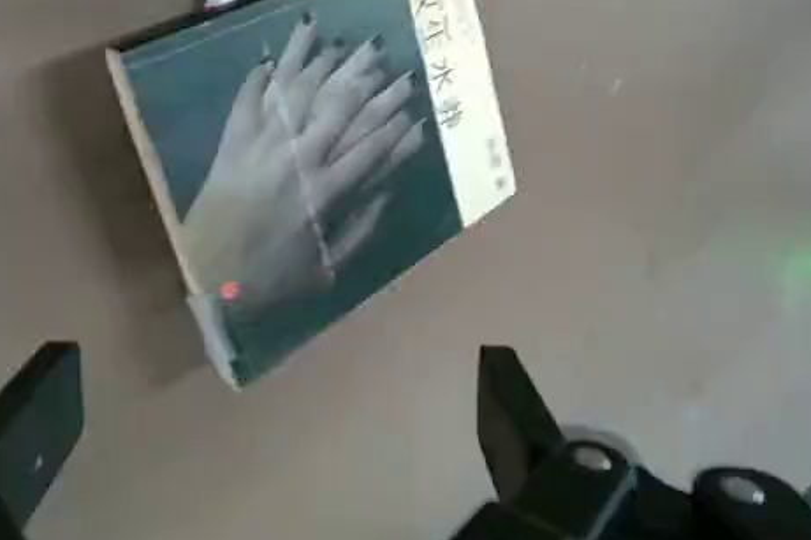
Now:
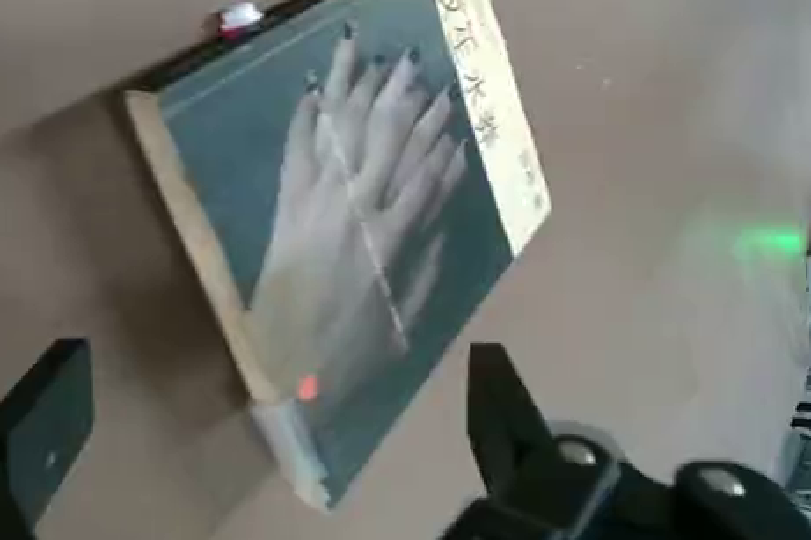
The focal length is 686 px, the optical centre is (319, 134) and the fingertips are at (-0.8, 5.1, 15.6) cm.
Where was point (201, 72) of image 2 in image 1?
[166, 39]
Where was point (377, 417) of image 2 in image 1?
[297, 326]
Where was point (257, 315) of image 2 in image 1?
[189, 229]
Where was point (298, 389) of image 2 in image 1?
[221, 290]
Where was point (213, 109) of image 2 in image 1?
[172, 69]
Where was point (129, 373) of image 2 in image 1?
[104, 270]
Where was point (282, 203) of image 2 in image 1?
[223, 147]
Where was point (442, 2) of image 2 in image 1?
out of view
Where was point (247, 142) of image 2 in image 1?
[200, 97]
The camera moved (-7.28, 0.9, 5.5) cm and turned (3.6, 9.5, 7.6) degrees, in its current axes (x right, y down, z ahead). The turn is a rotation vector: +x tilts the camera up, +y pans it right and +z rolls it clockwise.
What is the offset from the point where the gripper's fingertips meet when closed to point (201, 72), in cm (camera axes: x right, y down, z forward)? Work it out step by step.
In image 1: (166, 39)
Lens distortion: small
Corrected for the turn = (166, 39) rotated by (-3.6, -9.5, -7.6) degrees = (33, 108)
Disparity in x = 33 - 201 = -168 px
Pixels from centre = 33 - 319 = -286 px
Depth = (focal length * move right - pixels from centre * move ahead) / disparity = (686 * (-7.28) - (-286) * 5.5) / (-168) = (-4994.08 - (-1573)) / (-168) = -3421.08 / (-168) = 20.4 cm
Right of the camera = (x - centre x) * depth / focal length = (201 - 319) * 20.4 / 686 = -3.5 cm
Down from the camera = (y - centre y) * depth / focal length = (72 - 134) * 20.4 / 686 = -1.8 cm
From the fingertips = (right, down, depth) - fingertips = (-3.5, -1.8, 20.4) - (-0.8, 5.1, 15.6) = (-2.7, -6.9, 4.8) cm
Would the fingertips close on that exact spot? no
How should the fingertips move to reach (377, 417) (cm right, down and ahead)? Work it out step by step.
In image 1: (297, 326)
Lens distortion: small
Corrected for the turn = (297, 326) rotated by (-3.6, -9.5, -7.6) degrees = (210, 386)
Disparity in x = 210 - 377 = -167 px
Pixels from centre = 210 - 319 = -109 px
Depth = (focal length * move right - pixels from centre * move ahead) / disparity = (686 * (-7.28) - (-109) * 5.5) / (-167) = (-4994.08 - (-599.5)) / (-167) = -4394.58 / (-167) = 26.3 cm
Right of the camera = (x - centre x) * depth / focal length = (377 - 319) * 26.3 / 686 = 2.2 cm
Down from the camera = (y - centre y) * depth / focal length = (417 - 134) * 26.3 / 686 = 10.8 cm
From the fingertips = (right, down, depth) - fingertips = (2.2, 10.8, 26.3) - (-0.8, 5.1, 15.6) = (3.0, 5.7, 10.7) cm
Would the fingertips close on that exact spot? no
